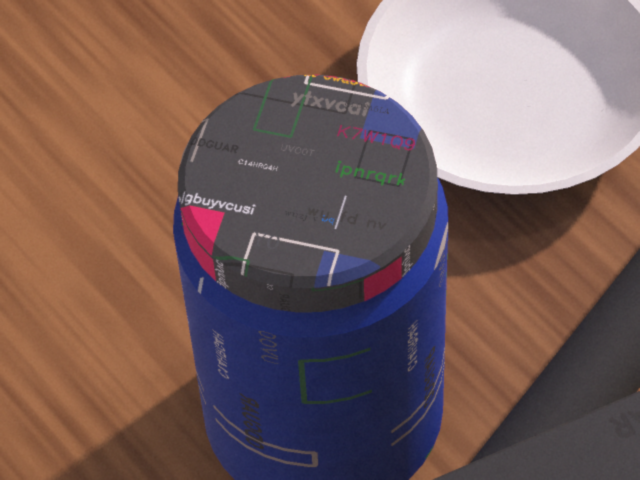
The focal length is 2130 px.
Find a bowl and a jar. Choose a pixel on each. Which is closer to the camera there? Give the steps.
Bowl: at (512, 85), depth ≈ 67.6 cm
Jar: at (315, 281), depth ≈ 50.1 cm
Compare the depths: 50.1 < 67.6
Closer: jar
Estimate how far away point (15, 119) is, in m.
0.68
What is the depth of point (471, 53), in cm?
68.4
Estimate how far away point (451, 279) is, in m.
0.64
